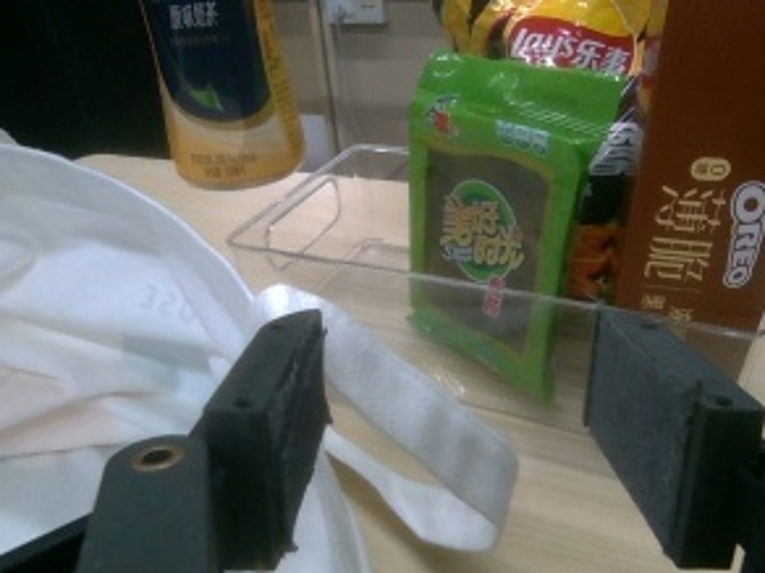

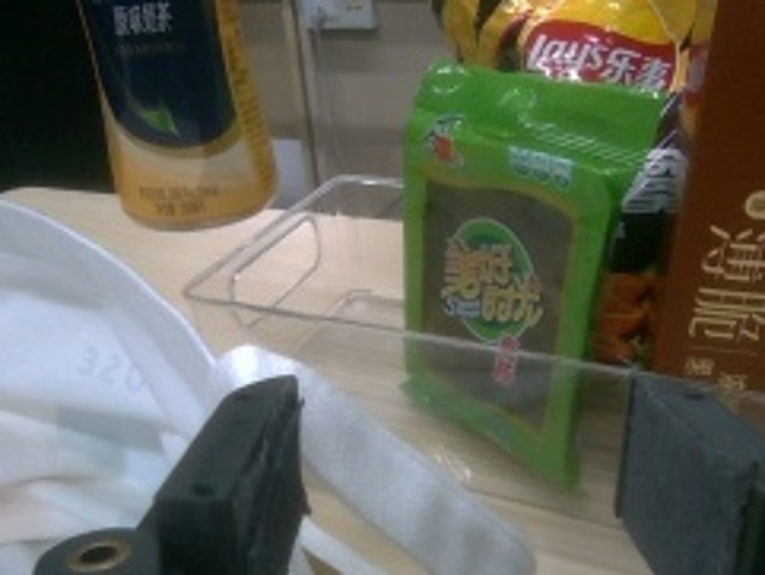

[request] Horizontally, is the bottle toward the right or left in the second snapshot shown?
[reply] left
